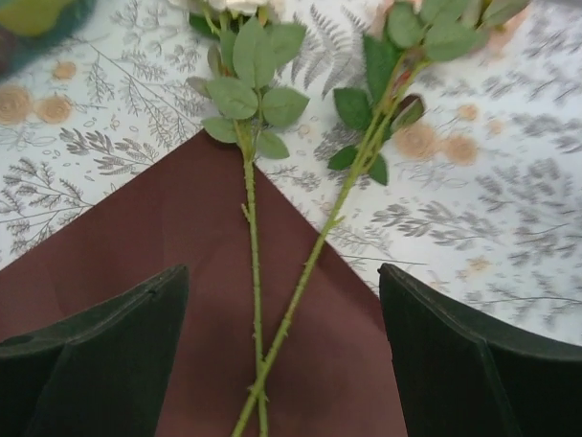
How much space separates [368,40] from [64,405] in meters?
0.306

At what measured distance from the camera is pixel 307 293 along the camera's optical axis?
11.53 inches

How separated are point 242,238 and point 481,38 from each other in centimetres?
27.6

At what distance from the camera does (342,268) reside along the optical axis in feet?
0.978

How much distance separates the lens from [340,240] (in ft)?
1.006

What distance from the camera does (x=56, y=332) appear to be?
81mm

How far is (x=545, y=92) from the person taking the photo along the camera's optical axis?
1.147 feet

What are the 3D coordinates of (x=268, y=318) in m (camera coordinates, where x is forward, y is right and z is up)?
(0.287, -0.017, -0.077)

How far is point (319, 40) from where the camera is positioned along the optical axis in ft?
1.164

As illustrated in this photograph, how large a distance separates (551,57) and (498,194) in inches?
6.13

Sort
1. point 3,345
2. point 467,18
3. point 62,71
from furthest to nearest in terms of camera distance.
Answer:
point 62,71 → point 467,18 → point 3,345

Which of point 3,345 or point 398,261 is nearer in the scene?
point 3,345

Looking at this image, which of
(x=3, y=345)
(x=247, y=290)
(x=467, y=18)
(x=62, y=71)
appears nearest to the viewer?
(x=3, y=345)

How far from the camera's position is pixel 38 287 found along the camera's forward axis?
0.935ft

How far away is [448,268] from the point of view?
30.4 cm

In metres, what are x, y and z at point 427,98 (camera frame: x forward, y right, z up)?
(0.343, 0.124, 0.109)

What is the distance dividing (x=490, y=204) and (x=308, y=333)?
0.188 m

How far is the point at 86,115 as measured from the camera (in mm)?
327

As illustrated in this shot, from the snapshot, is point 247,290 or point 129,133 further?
point 129,133

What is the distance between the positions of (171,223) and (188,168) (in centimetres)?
4.9

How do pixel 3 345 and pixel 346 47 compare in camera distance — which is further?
pixel 346 47

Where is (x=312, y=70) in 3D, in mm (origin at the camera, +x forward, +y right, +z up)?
(346, 20, 136)

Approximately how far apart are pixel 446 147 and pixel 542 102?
106 millimetres
